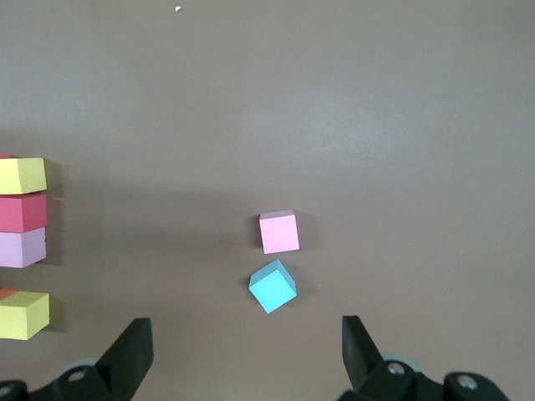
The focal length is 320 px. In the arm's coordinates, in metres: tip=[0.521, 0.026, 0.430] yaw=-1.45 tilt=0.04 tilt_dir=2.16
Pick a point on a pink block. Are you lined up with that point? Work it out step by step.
Pink block: at (277, 225)
Where the gripper would land: (270, 202)
Offset right in the image ≈ 0.014 m
Offset up in the image ≈ -0.030 m
Image right, in the arm's axes = (cos(yaw), sin(yaw)) = (cos(-1.45), sin(-1.45)) = (0.121, -0.993)
Image up, in the arm's axes = (-sin(yaw), cos(yaw)) = (0.993, 0.121)
Move = offset right * image right + offset up * image up = 0.014 * (0.121, -0.993) + (-0.030) * (0.993, 0.121) = (-0.028, -0.018) m
Target = tip + move = (0.521, 0.026) + (-0.028, -0.018) = (0.493, 0.008) m
Length of the move = sqrt((-0.028)^2 + (-0.018)^2) = 0.033 m
Lined up (within 0.02 m)? 0.033 >= 0.02, so no
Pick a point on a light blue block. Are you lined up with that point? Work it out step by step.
Light blue block: at (272, 286)
Where the gripper would land: (270, 202)
Offset right in the image ≈ 0.002 m
Offset up in the image ≈ -0.137 m
Image right, in the arm's axes = (cos(yaw), sin(yaw)) = (cos(-1.45), sin(-1.45)) = (0.121, -0.993)
Image up, in the arm's axes = (-sin(yaw), cos(yaw)) = (0.993, 0.121)
Move = offset right * image right + offset up * image up = 0.002 * (0.121, -0.993) + (-0.137) * (0.993, 0.121) = (-0.136, -0.019) m
Target = tip + move = (0.521, 0.026) + (-0.136, -0.019) = (0.385, 0.007) m
Length of the move = sqrt((-0.136)^2 + (-0.019)^2) = 0.137 m
Lined up (within 0.02 m)? 0.137 >= 0.02, so no
